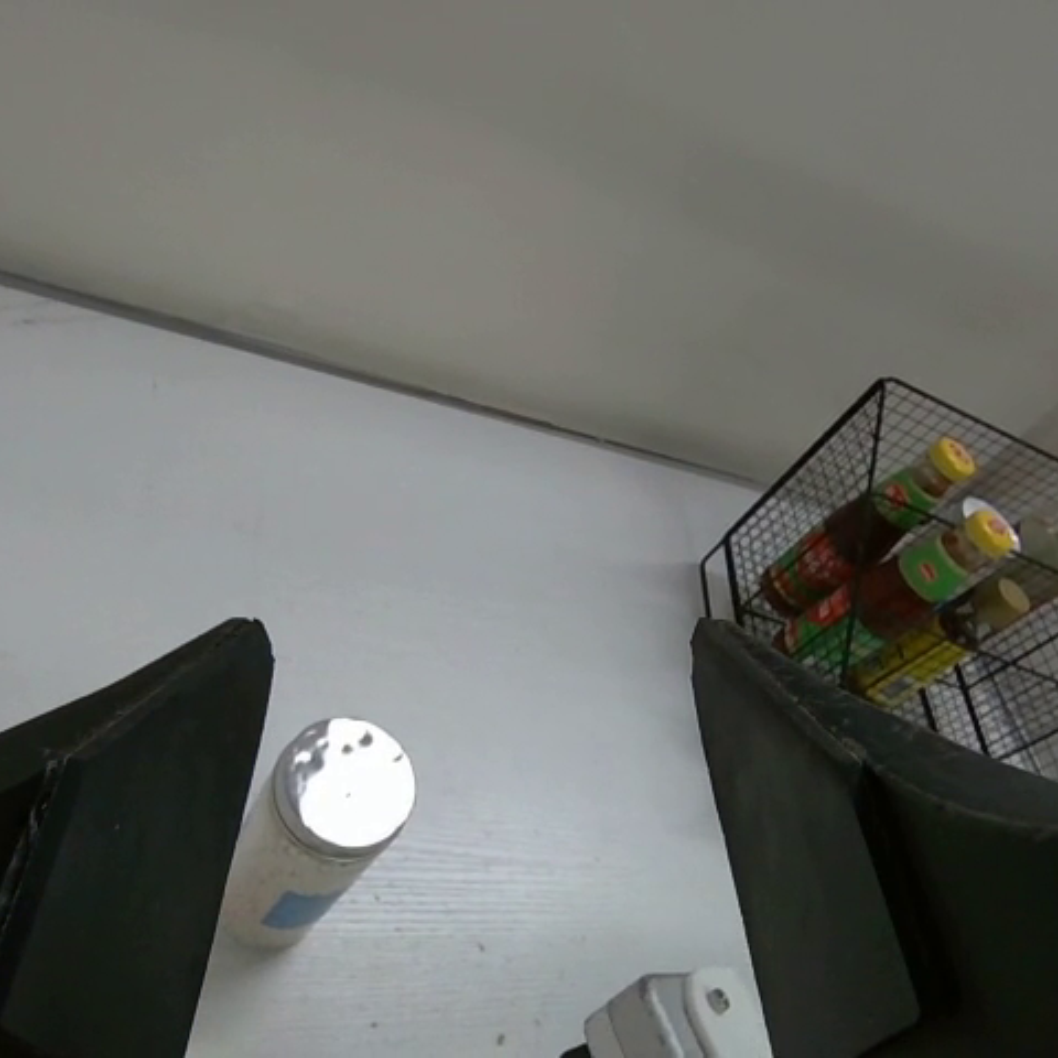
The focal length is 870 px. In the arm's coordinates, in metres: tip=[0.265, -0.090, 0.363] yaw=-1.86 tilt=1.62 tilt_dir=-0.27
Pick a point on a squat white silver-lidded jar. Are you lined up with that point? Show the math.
Squat white silver-lidded jar: at (333, 805)
Spot straight below the gripper: (176, 1051)
Error right in the image ≈ 0.024 m
Error up in the image ≈ 0.061 m
Image right, in the arm's axes = (cos(yaw), sin(yaw)) = (cos(-1.86), sin(-1.86)) = (-0.285, -0.958)
Image up, in the arm's axes = (-sin(yaw), cos(yaw)) = (0.958, -0.285)
Move = error right × image right + error up × image up = 0.024 × (-0.285, -0.958) + 0.061 × (0.958, -0.285) = (0.052, -0.040) m
Goal = tip + move = (0.265, -0.090) + (0.052, -0.040) = (0.317, -0.130) m
Length of the move = √(0.052² + (-0.040)²) = 0.066 m
Lined up (within 0.02 m)? 0.066 ≥ 0.02, so no
